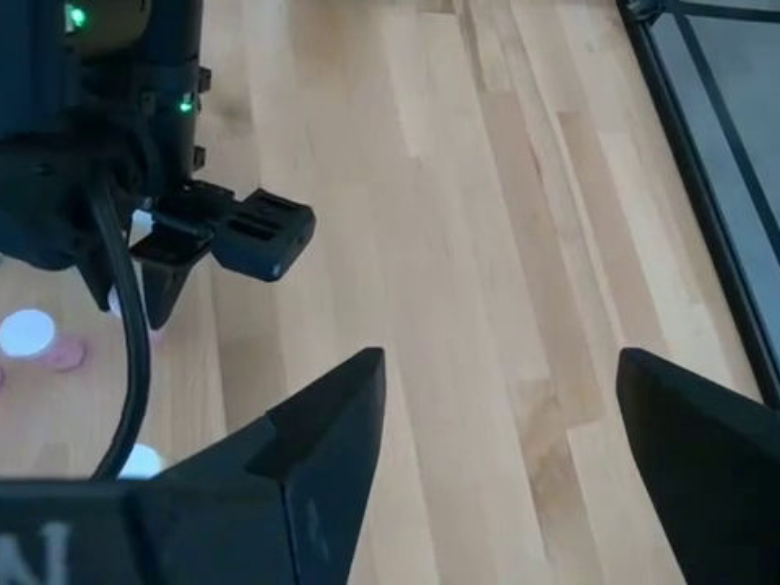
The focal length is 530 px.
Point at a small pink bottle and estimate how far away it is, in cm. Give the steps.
Position in the image: (31, 340)
Opposite edges: (36, 362), (49, 316)
Size in the image = √((49 - 36)² + (362 - 316)²) = 48 px
True size ≈ 2.6 cm
Distance from the camera = focal length × true size / size in the image = 530 × 2.6 / 48 = 28.7 cm
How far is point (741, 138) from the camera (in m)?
2.099
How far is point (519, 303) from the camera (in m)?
0.509
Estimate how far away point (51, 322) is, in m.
0.292
